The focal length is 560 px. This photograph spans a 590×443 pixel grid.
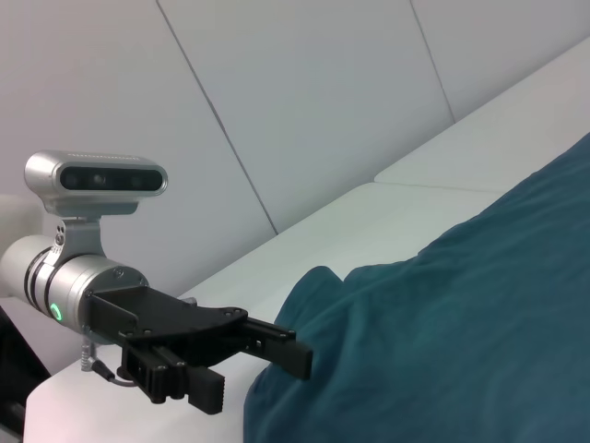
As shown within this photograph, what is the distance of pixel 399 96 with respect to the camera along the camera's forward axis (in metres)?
0.97

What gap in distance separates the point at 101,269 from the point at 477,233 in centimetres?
37.0

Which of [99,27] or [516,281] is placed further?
[99,27]

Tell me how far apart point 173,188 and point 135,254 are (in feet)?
0.38

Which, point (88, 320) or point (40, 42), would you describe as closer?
point (88, 320)

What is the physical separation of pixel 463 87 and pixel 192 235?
55.0cm

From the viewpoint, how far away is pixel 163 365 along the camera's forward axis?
0.969 feet

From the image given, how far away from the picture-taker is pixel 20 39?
0.73m

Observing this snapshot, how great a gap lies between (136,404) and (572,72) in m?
0.83

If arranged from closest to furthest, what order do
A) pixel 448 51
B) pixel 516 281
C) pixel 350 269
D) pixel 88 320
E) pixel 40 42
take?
pixel 88 320 → pixel 516 281 → pixel 350 269 → pixel 40 42 → pixel 448 51

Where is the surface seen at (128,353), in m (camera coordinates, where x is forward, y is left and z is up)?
(0.314, 0.096, -0.072)

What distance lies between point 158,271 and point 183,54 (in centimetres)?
32.7

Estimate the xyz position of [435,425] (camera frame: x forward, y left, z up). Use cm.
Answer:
(36.7, -8.8, -13.1)

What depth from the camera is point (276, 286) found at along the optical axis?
2.301 ft

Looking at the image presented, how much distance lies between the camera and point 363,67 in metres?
0.93

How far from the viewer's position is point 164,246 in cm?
86.2

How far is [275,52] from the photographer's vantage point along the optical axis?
87.3cm

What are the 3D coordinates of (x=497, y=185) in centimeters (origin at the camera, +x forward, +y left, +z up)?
(66.7, -23.4, 4.5)

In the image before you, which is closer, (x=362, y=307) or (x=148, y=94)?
(x=362, y=307)

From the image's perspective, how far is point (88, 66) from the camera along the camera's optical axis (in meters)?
0.78

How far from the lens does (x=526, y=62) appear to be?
1050mm

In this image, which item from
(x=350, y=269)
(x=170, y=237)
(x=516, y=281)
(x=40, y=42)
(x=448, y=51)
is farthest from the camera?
(x=448, y=51)

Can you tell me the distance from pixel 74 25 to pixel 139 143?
0.577 feet
